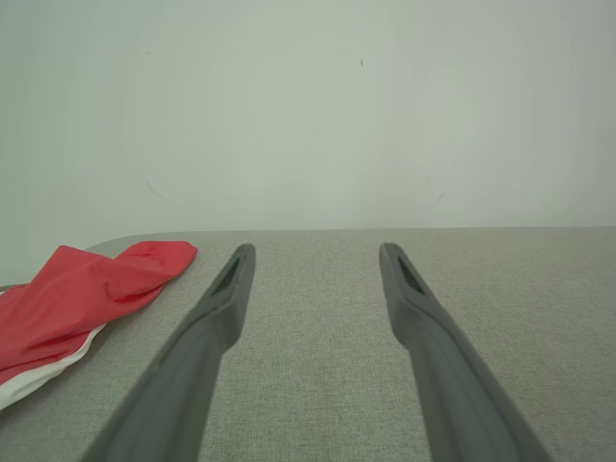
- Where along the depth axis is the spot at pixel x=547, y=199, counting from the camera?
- 24.4 inches
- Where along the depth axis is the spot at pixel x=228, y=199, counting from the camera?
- 23.3 inches
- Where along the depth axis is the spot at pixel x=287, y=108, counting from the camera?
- 20.9 inches
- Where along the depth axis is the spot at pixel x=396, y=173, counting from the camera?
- 23.1 inches
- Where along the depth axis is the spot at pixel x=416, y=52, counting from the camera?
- 19.8 inches
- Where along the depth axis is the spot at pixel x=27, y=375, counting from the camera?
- 8.1 inches
